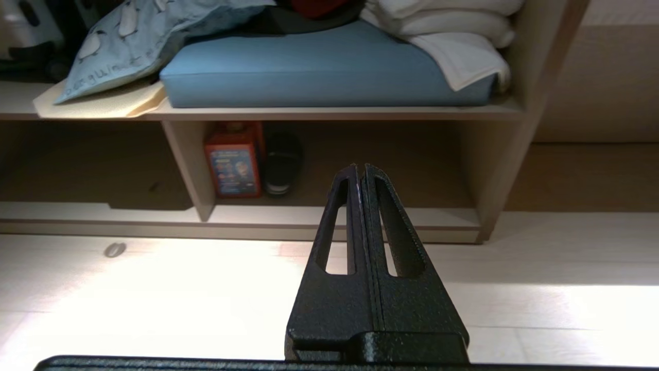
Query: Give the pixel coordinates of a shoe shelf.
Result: (391, 165)
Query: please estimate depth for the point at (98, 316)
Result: Looks like 83.8 cm.
